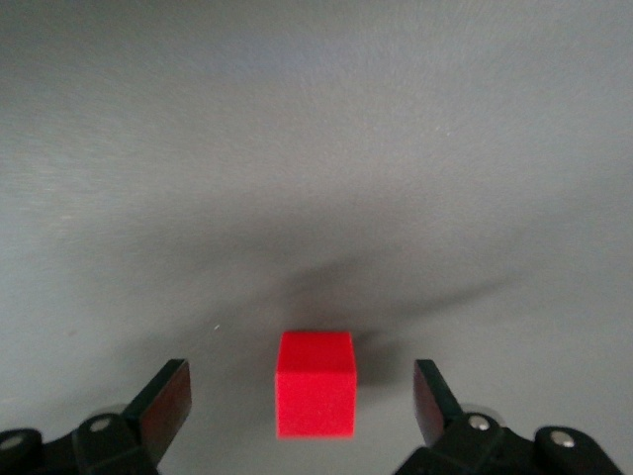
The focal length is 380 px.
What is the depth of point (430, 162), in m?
0.169
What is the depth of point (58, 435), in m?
0.201
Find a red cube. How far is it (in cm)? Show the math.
Position in the image: (315, 384)
Opposite edges: (316, 332), (316, 437)
Span in pixels = 437 - 332 = 105 px
True span: about 4.6 cm
Depth = focal length * true span / span in pixels = 380 * 4.6 / 105 = 16.6 cm
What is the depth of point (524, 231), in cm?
17.8
